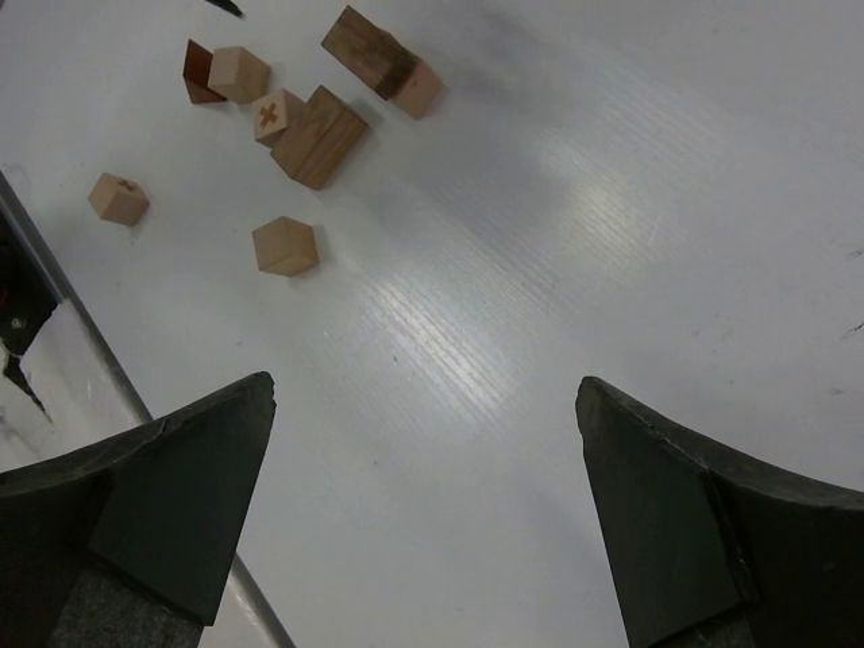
the tan block at (286,250), width
(in centimetres)
4.0 cm
Please tell me the depth of the tan block at (286,250) as seen from the camera. (in centimetres)
35.1 cm
Distance from the tan block at (286,250) to the plain cube at (238,73) (centimetres)?
14.7 cm
